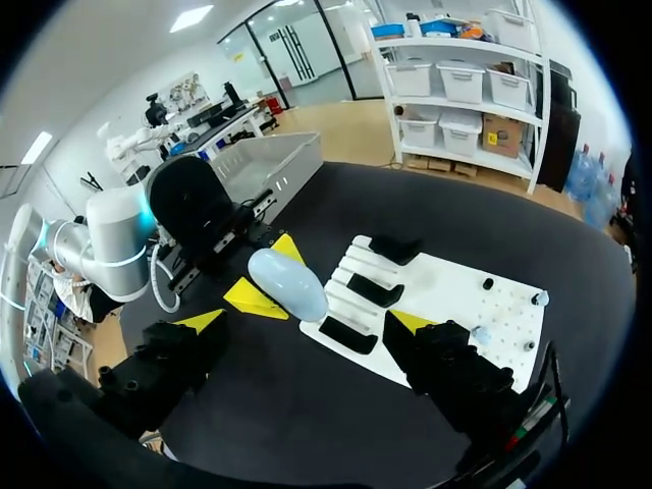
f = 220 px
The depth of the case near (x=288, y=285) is 11 cm.
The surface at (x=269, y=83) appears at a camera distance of 352 cm.
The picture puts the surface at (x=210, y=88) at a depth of 333 cm.
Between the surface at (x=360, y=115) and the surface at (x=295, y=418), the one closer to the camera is the surface at (x=295, y=418).
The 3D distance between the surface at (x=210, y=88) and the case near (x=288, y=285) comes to 500 cm.
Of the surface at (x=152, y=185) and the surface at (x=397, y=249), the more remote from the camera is the surface at (x=397, y=249).
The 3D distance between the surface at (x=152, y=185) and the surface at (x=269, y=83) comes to 468 cm.
